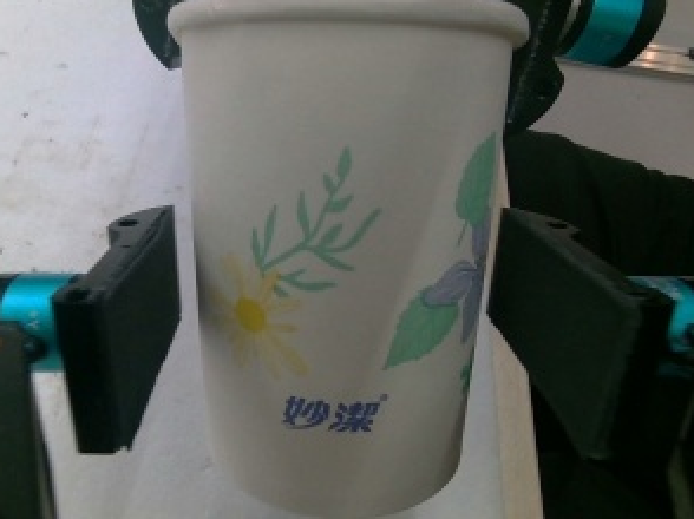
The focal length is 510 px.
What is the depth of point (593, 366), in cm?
7.3
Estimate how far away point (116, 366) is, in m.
0.072
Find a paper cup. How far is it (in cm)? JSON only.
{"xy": [343, 81], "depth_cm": 6.6}
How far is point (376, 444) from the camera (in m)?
0.083
